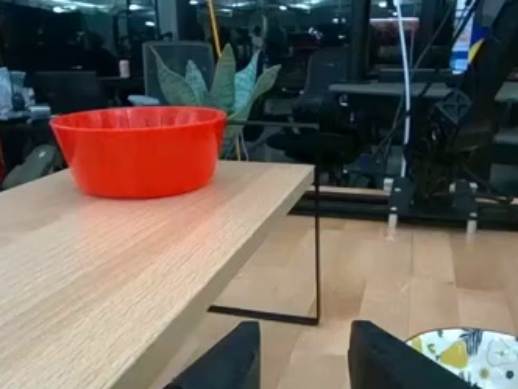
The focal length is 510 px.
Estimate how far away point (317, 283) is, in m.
0.531
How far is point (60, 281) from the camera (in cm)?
22.6
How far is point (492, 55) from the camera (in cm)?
62.3
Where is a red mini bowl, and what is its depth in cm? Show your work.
Location: (141, 150)
Opposite edges: (63, 152), (217, 152)
Size in the image = 217 − 63 = 154 px
Real size ≈ 10.2 cm
Depth = focal length × real size / size in the image = 510 × 10.2 / 154 = 33.8 cm
